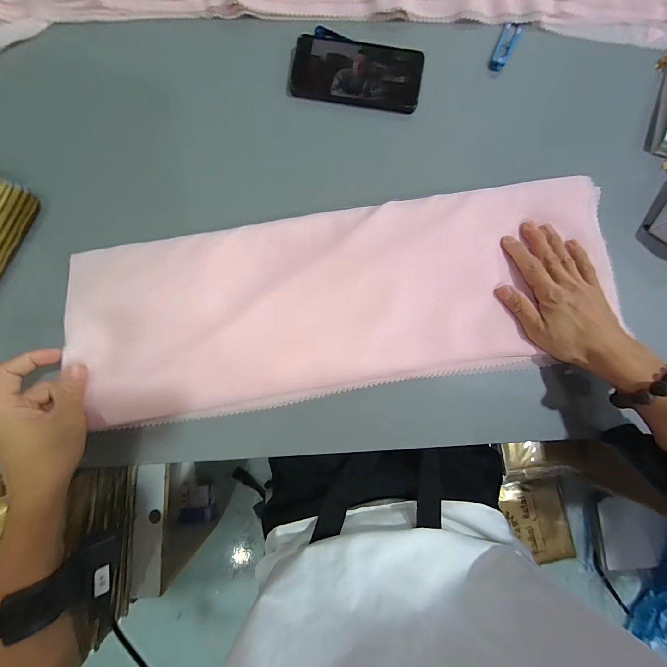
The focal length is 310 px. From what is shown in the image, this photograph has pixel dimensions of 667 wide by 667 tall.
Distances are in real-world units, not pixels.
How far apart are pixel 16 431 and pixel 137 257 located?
19.5 centimetres

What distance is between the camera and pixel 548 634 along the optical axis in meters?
0.257

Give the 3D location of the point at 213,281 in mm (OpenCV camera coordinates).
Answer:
(-136, -59, 351)

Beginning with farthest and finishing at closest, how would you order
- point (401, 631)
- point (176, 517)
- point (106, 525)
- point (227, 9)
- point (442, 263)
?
1. point (176, 517)
2. point (106, 525)
3. point (227, 9)
4. point (442, 263)
5. point (401, 631)

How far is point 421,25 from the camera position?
41.2 cm

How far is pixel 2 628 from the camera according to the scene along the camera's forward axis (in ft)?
0.813

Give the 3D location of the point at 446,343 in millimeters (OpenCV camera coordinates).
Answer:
(133, 12, 364)

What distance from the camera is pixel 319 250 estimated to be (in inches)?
13.98

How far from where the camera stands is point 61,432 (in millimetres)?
288

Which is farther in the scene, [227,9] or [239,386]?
[227,9]

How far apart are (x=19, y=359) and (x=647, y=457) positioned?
63.0 cm

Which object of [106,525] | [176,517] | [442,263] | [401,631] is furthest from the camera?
[176,517]

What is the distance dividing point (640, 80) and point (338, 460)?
2.114 ft

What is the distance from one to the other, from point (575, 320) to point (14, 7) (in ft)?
2.596

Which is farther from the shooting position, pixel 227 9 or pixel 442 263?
pixel 227 9

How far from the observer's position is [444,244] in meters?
0.365

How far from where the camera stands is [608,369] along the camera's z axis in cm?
31.7

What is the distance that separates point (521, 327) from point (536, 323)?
0.017 meters

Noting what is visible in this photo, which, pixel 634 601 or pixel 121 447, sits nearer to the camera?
pixel 121 447

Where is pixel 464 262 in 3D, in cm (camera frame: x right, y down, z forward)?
(15.6, -8.5, 36.9)

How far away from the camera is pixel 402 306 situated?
0.362 meters

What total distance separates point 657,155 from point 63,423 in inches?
29.08

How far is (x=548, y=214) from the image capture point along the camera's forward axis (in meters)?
0.378
